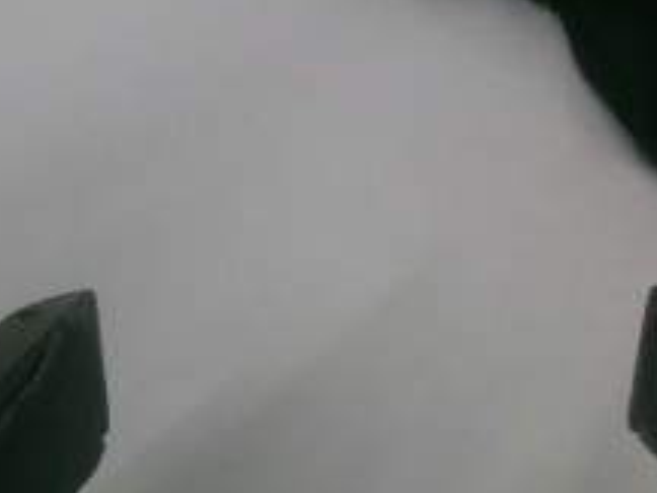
### pixel column 38, row 95 or pixel column 433, row 445 nearer to camera
(A) pixel column 433, row 445
(B) pixel column 38, row 95
(A)

### How far apart are pixel column 558, row 314 and pixel column 241, row 248 in real space, point to point?
(A) 18.7 cm
(B) 7.9 cm
(C) 28.7 cm
(D) 12.2 cm
(B)

### Which is further off, pixel column 65, row 348 or pixel column 241, row 248?
(A) pixel column 65, row 348
(B) pixel column 241, row 248
(B)

### Would pixel column 558, row 314 be farther from the viewpoint than pixel column 466, row 454?
(A) No
(B) Yes
(B)

### Can you tell how far pixel column 600, row 275 is from the camera?
(A) 17.3 cm
(B) 60.7 cm
(C) 32.4 cm
(D) 9.2 cm
(A)

### Tell me how far it is between pixel column 466, row 454 and pixel column 65, row 348.
(A) 36.7 cm
(B) 9.1 cm
(C) 18.2 cm
(B)

### Now find how far pixel column 38, row 95 is from pixel column 600, row 275.
(A) 15.5 cm
(B) 9.0 cm
(A)

